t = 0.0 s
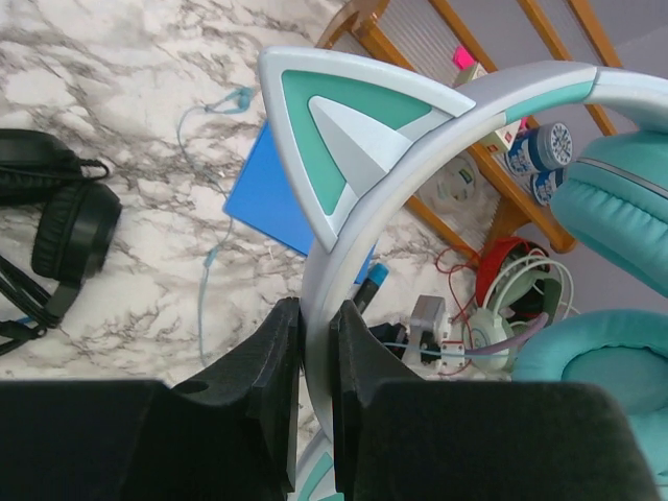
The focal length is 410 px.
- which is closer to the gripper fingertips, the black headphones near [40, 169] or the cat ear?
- The cat ear.
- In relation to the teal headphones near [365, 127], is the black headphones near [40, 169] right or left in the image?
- Left.
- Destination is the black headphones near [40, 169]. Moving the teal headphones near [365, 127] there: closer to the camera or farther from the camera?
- Farther.
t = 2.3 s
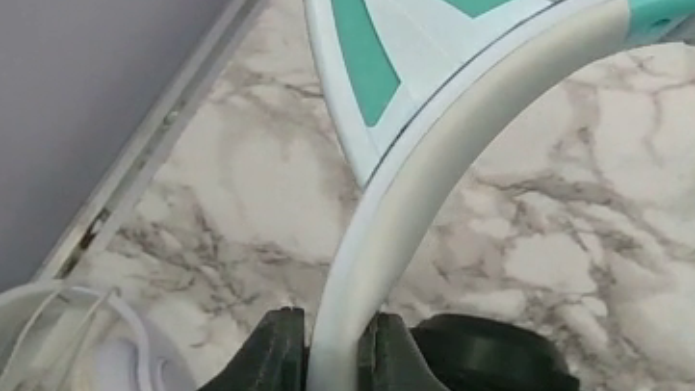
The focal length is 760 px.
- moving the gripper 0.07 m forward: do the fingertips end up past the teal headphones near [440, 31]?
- Yep.
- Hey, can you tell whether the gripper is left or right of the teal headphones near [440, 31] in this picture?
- Left.
